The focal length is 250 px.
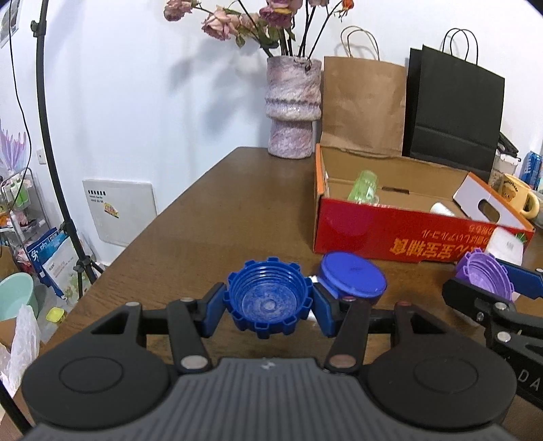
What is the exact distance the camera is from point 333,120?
22.14 inches

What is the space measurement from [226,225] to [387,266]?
0.664ft

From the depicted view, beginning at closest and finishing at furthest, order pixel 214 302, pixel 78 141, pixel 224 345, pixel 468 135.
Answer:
pixel 214 302, pixel 224 345, pixel 468 135, pixel 78 141

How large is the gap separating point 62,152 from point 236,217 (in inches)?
43.23

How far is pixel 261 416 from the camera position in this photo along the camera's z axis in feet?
0.134

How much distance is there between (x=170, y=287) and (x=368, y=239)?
0.207 m

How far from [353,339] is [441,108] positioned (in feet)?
1.940

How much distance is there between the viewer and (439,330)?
0.069 meters

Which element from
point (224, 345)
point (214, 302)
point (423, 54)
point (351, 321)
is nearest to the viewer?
point (351, 321)

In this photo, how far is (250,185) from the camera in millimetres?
437

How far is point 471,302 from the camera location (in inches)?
4.13

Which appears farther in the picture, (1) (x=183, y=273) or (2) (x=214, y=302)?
(1) (x=183, y=273)

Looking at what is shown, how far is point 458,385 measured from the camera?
0.039 m

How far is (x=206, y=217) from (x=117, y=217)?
0.830 metres

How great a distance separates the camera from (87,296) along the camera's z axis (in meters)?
0.202

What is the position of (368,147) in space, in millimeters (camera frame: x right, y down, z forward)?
(234, -188, 550)

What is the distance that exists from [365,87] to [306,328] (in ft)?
1.778

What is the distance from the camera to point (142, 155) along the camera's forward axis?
0.779 m

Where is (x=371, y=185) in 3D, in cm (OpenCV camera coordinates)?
(13.2, -5.4, 31.0)

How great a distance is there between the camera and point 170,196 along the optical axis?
843mm

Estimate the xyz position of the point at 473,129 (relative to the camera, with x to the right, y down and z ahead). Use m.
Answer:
(0.483, -0.230, 0.423)

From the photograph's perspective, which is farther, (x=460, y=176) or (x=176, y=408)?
(x=460, y=176)

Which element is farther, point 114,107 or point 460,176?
point 114,107
